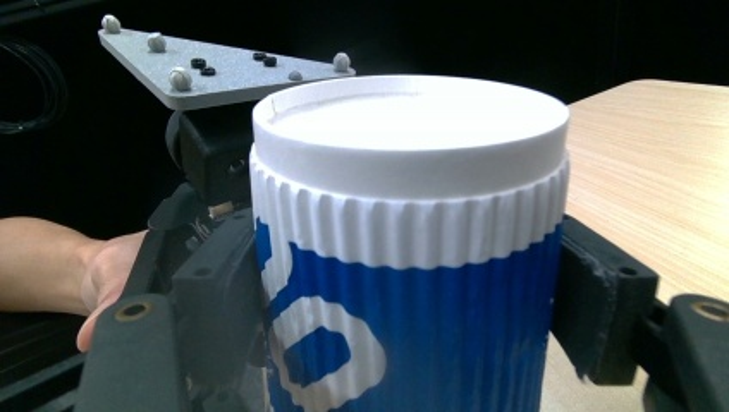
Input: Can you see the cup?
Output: yes
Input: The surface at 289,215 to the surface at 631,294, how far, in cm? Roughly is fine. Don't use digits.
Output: six centimetres
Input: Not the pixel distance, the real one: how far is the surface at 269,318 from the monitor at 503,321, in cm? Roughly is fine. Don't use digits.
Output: not in this picture
